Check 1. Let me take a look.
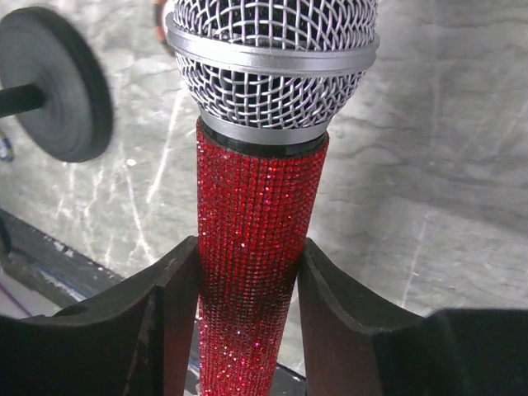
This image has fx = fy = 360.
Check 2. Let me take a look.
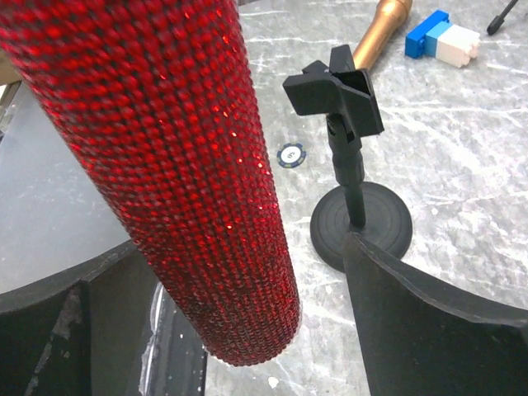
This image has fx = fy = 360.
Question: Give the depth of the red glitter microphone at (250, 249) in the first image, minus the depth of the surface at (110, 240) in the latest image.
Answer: -38.9 cm

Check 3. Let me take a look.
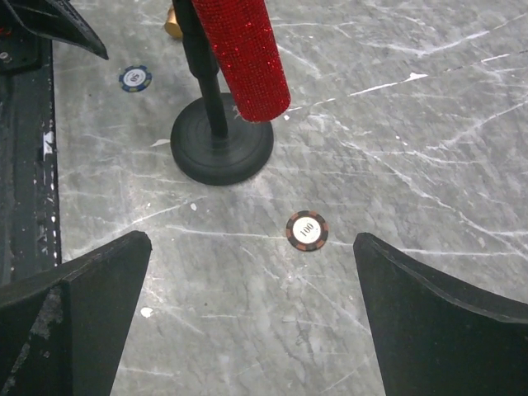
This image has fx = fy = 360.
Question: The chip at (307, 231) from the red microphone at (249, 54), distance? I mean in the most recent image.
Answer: 18.3 cm

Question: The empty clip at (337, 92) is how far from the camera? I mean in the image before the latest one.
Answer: 21.5 cm

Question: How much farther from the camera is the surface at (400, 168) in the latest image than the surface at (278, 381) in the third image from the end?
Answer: 7.9 cm

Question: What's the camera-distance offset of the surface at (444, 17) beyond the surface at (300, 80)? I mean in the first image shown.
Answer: 5.5 cm

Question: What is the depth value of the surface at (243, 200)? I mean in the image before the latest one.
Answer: 8.0 cm

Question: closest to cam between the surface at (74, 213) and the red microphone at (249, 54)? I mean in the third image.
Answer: the red microphone at (249, 54)

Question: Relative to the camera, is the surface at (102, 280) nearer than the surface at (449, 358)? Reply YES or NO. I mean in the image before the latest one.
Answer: NO

